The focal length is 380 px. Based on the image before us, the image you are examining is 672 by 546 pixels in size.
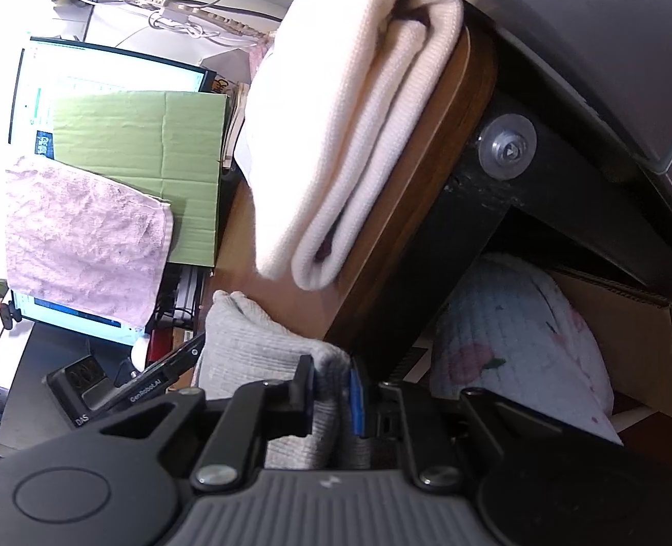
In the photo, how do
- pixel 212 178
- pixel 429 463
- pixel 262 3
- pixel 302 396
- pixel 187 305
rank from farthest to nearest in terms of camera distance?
pixel 187 305, pixel 212 178, pixel 262 3, pixel 302 396, pixel 429 463

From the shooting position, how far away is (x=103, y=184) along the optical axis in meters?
0.492

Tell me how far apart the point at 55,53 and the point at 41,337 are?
25.08 inches

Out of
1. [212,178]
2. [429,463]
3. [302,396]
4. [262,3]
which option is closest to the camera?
[429,463]

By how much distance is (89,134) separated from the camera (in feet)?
1.518

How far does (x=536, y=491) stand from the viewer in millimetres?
48

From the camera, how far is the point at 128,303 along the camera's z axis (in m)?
0.648

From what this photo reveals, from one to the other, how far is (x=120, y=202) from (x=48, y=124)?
20.2 cm

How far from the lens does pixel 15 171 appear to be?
0.466 m

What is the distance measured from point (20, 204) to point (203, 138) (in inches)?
14.81

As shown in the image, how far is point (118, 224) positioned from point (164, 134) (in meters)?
0.168

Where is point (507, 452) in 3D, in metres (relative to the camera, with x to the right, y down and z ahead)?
(0.031, 0.032, 0.060)

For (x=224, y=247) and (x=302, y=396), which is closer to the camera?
(x=302, y=396)

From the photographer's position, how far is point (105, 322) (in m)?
0.691

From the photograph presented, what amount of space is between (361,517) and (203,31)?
568 millimetres

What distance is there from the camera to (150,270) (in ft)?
1.950

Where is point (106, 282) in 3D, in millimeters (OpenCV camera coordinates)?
(-416, 15, 611)

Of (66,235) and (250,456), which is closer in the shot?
(250,456)

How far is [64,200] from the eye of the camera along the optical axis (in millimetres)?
492

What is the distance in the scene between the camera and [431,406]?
0.275ft

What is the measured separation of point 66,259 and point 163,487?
2.260ft

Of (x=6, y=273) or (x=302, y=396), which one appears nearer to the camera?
(x=302, y=396)

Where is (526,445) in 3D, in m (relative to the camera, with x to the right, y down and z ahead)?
(0.036, 0.032, 0.061)
